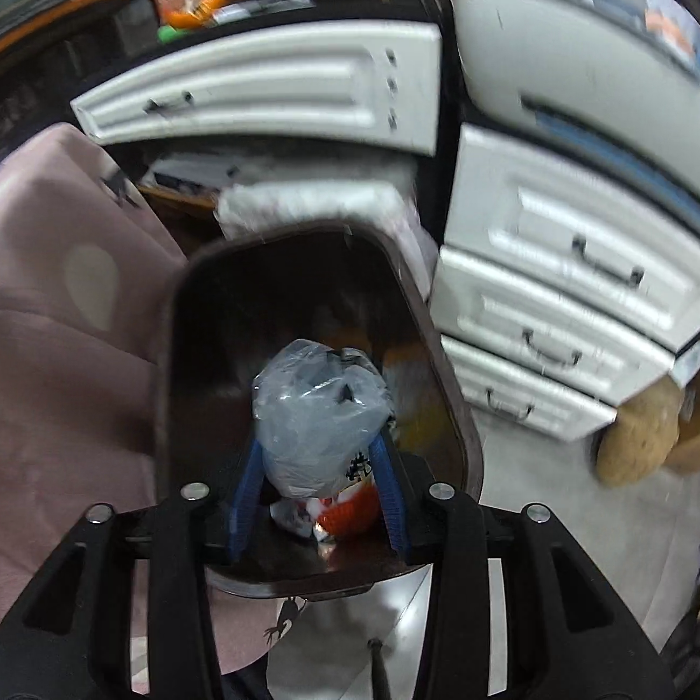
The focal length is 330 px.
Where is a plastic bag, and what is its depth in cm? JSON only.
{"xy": [320, 402], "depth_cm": 10.5}
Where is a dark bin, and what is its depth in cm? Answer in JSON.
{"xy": [338, 285], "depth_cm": 35.2}
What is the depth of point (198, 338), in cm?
30.8
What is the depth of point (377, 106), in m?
0.28
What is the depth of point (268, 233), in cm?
30.1
